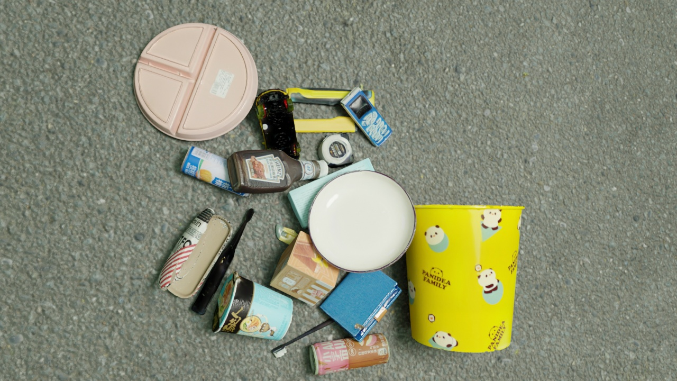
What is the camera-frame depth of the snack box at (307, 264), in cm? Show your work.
Edges: (308, 234), (280, 290)
Real size across the view ≈ 11.6 cm
Size in the image = √((308 − 280)² + (290 − 234)²) = 63 px
Focal length ≈ 490 px
Depth = focal length × real size / size in the image = 490 × 11.6 / 63 = 90.2 cm
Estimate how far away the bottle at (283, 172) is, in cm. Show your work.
Edges: (228, 172), (328, 168)
Real size across the view ≈ 18.7 cm
Size in the image = √((328 − 228)² + (172 − 168)²) = 100 px
Depth = focal length × real size / size in the image = 490 × 18.7 / 100 = 91.6 cm
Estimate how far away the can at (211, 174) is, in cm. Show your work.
Edges: (181, 166), (249, 194)
Real size across the view ≈ 13.6 cm
Size in the image = √((249 − 181)² + (194 − 166)²) = 74 px
Depth = focal length × real size / size in the image = 490 × 13.6 / 74 = 90.1 cm
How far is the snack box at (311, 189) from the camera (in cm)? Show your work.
Edges: (291, 206), (374, 170)
Real size across the view ≈ 17.6 cm
Size in the image = √((374 − 291)² + (206 − 170)²) = 90 px
Depth = focal length × real size / size in the image = 490 × 17.6 / 90 = 95.8 cm
